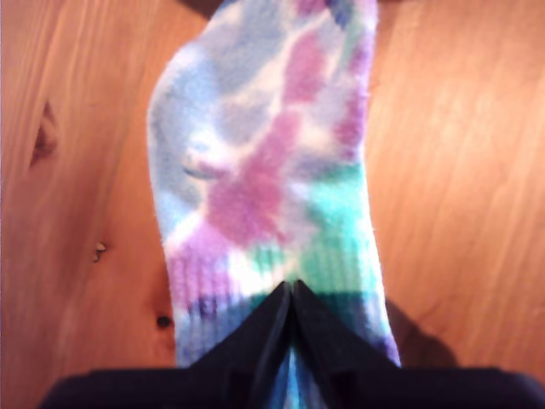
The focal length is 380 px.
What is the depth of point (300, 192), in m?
0.127
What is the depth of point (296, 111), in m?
0.128
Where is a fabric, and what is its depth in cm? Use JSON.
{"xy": [256, 117], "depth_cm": 13.3}
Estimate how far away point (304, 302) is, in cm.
11.2
